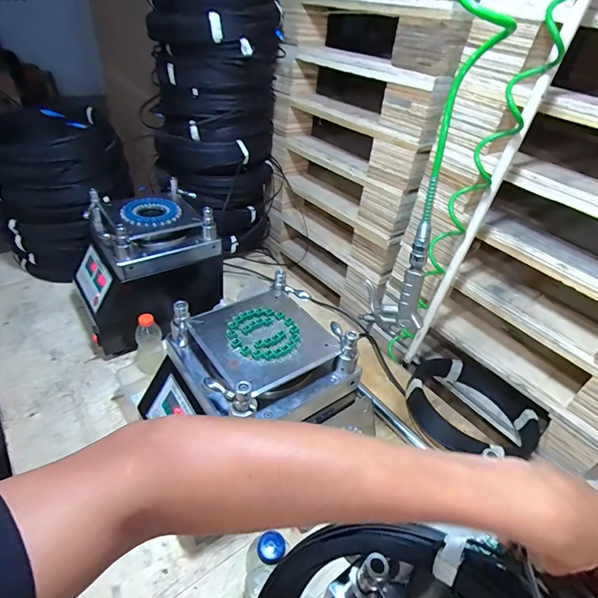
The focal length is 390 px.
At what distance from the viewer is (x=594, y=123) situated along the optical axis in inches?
23.10

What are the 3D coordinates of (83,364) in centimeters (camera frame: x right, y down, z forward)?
(-45.9, 14.0, 82.7)

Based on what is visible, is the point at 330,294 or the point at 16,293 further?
the point at 330,294

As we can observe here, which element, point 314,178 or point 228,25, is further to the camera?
point 314,178

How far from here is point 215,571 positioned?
21.92 inches

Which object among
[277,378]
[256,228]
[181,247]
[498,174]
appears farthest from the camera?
[256,228]

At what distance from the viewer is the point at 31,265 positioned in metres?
1.002

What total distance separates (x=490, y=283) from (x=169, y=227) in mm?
688

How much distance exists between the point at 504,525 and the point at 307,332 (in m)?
0.368

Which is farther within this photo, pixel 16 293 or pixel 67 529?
pixel 16 293

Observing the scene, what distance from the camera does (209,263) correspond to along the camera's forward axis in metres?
0.916

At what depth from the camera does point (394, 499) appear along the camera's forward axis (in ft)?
0.766

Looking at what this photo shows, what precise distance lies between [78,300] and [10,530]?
3.010 ft

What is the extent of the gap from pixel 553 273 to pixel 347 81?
841mm

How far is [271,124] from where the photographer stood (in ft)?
3.920

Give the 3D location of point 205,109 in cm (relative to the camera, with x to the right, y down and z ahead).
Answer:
(-23.0, -46.3, 95.3)

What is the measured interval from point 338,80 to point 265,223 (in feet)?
1.581

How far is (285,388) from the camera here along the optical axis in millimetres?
512

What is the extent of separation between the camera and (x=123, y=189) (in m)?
1.014

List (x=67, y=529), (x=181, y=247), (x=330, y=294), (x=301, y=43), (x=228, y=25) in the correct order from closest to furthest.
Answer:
(x=67, y=529) → (x=181, y=247) → (x=228, y=25) → (x=301, y=43) → (x=330, y=294)

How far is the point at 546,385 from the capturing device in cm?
79.8

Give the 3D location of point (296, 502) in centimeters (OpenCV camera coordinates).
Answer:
(-0.1, 11.7, 22.4)

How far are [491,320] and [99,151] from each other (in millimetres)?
1056
